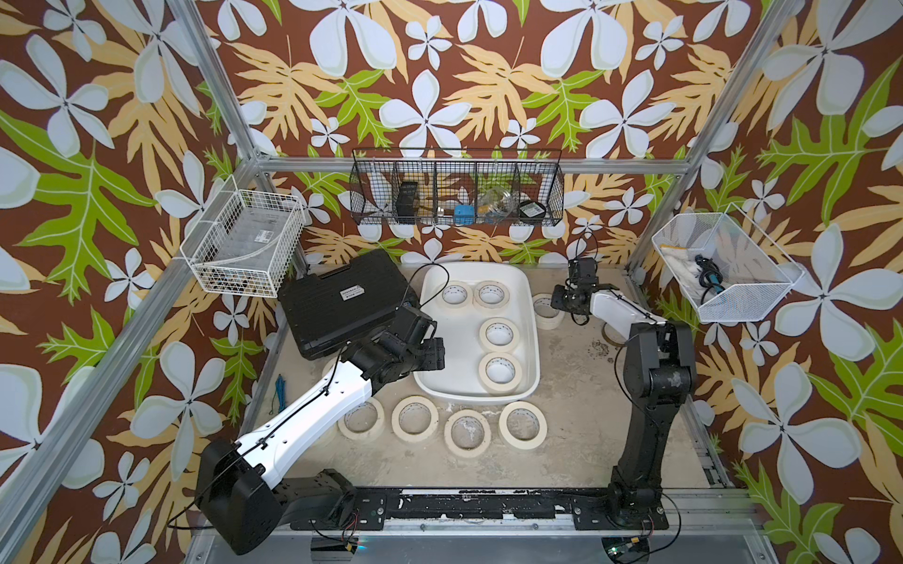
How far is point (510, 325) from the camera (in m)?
1.03
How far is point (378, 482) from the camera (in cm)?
79.5
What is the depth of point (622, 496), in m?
0.66
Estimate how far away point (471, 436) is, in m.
0.86
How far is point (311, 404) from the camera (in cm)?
47.0
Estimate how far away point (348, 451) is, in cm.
83.7
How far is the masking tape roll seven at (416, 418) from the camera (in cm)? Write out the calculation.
True size ≈ 11.2 cm
Edge pixels: (395, 428), (436, 408)
Size in pixels = √((436 - 395)² + (428 - 408)²) = 46 px
Focal length ≈ 340 px
Distance from the camera = focal length × true size / size in pixels = 340 × 11.2 / 46 = 82.8 cm
